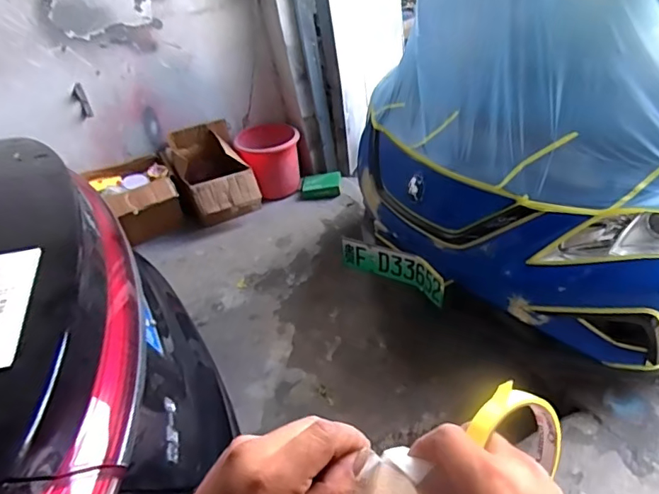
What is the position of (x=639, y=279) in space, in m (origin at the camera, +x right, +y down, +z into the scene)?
(0.927, 0.097, 1.383)

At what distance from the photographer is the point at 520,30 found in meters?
1.40

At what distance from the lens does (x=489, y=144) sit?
1.54 metres

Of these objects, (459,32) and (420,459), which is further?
(459,32)

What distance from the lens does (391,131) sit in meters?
2.02

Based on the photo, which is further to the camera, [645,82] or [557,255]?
[557,255]

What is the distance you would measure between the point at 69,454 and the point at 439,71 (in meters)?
1.61

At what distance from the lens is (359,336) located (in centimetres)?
211.1

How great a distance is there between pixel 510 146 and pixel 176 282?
5.759 ft

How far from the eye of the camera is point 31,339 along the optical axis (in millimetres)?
739

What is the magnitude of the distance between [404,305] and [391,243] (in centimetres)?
38.1

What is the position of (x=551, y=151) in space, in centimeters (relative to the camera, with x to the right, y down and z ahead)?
(64.2, -27.4, 137.8)

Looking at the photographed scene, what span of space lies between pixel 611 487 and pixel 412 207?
1098mm

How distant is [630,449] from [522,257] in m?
0.71

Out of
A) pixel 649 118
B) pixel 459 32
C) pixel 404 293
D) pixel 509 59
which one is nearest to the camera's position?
pixel 649 118

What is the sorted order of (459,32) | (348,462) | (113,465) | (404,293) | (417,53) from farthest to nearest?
(404,293) → (417,53) → (459,32) → (113,465) → (348,462)

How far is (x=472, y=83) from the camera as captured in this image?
5.265ft

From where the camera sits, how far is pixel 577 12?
132.6 centimetres

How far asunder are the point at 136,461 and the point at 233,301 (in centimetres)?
165.3

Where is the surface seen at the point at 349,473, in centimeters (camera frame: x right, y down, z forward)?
(1.3, 13.3, 28.8)

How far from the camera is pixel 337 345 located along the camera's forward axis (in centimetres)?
208.9

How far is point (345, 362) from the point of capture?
2.00 meters

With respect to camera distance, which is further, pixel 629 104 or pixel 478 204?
pixel 478 204
